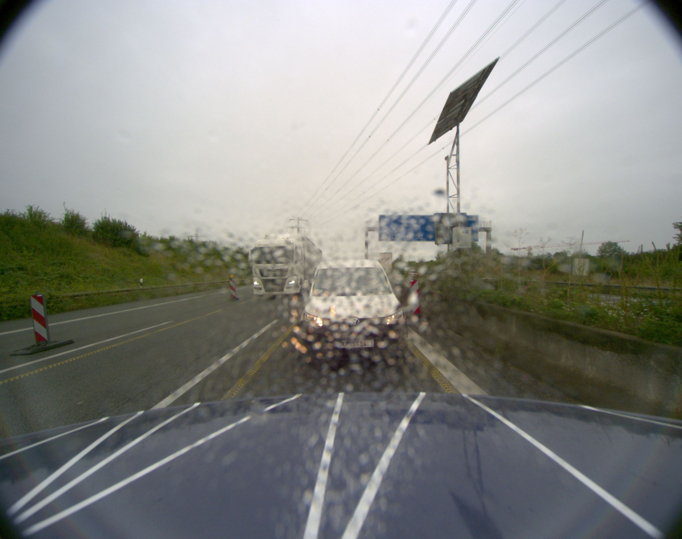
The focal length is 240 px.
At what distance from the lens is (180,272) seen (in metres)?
27.9

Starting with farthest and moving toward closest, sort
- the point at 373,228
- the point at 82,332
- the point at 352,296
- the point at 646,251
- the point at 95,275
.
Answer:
the point at 646,251 → the point at 373,228 → the point at 95,275 → the point at 82,332 → the point at 352,296

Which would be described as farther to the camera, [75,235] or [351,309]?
[75,235]

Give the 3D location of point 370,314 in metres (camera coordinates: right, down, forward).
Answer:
(0.48, 0.72, 3.88)

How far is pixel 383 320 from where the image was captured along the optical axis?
367cm

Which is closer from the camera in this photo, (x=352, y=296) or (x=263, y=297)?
(x=352, y=296)

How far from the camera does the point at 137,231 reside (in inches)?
1042

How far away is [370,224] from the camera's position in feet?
130

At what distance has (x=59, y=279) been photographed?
573 inches

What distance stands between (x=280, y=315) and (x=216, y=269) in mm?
32118

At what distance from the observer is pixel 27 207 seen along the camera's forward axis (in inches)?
768

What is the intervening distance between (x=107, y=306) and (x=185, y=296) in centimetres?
523

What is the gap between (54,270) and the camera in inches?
605

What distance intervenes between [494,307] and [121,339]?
29.4 ft

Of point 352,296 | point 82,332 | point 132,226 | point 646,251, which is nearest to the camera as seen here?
point 352,296

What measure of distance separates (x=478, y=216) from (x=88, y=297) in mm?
44788

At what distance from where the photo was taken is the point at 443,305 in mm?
6450

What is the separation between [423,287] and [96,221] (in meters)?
33.8

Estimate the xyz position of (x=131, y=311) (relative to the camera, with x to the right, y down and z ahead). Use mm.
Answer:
(-9763, 1960, 11261)

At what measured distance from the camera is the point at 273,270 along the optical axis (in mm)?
12979

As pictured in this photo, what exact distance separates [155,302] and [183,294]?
13.8ft

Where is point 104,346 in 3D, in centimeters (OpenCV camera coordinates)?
(-569, 184, 580)

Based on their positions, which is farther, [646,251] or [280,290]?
[646,251]
